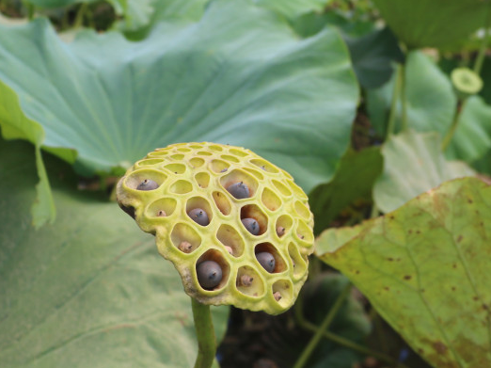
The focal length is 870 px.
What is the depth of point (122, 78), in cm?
92.1
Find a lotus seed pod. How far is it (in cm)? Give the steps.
Pixel: (223, 223)
Opposite edges: (136, 163), (304, 281)
Apparent size = √((304 - 136)² + (281 - 163)²) = 205 px
Actual size ≈ 11.0 cm
Depth = focal length × actual size / apparent size = 870 × 11.0 / 205 = 46.7 cm
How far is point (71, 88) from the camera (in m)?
0.878
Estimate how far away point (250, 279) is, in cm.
45.3
